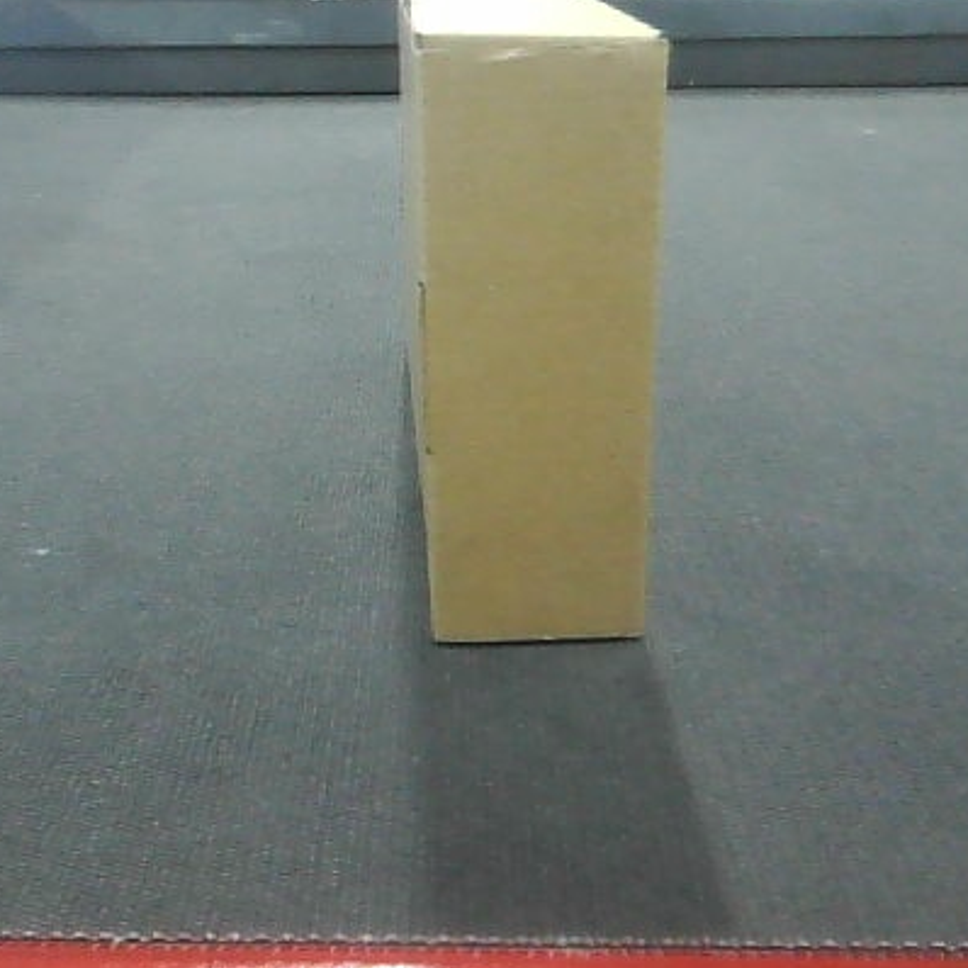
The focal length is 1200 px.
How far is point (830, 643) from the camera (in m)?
0.32
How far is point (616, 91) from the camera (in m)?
0.26
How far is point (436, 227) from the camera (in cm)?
26.8
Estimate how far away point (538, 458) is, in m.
0.29
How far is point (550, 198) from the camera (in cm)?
26.3
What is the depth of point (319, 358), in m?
0.52
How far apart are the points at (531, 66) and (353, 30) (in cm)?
81.5
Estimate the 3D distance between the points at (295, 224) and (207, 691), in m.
0.46
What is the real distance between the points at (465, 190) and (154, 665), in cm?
14.8
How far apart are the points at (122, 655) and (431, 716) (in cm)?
8.6
